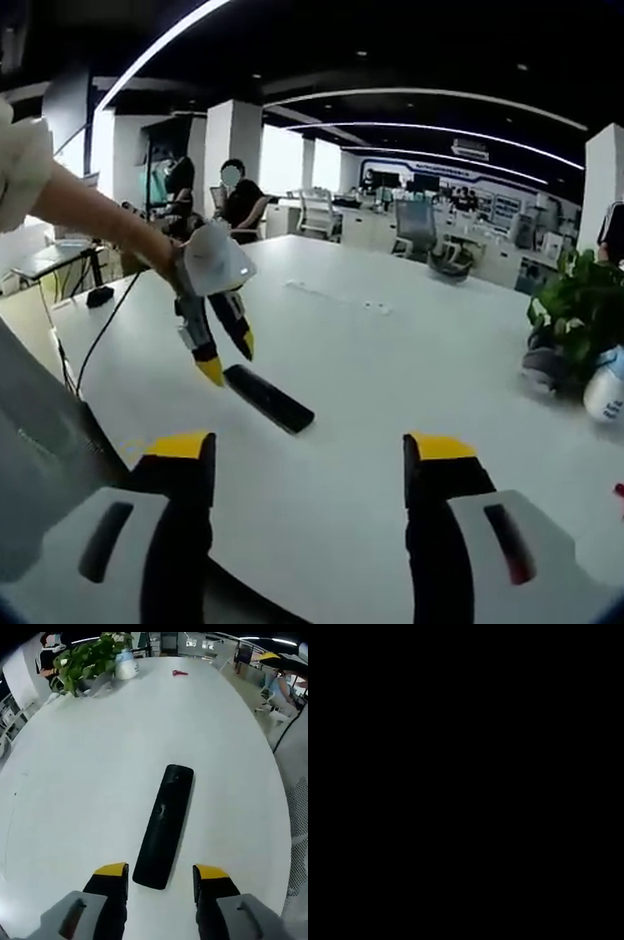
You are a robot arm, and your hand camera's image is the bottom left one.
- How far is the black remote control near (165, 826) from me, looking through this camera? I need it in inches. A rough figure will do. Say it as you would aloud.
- six inches
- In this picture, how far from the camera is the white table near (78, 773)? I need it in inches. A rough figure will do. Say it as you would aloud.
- eight inches
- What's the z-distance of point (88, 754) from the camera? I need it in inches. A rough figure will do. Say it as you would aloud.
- nine inches
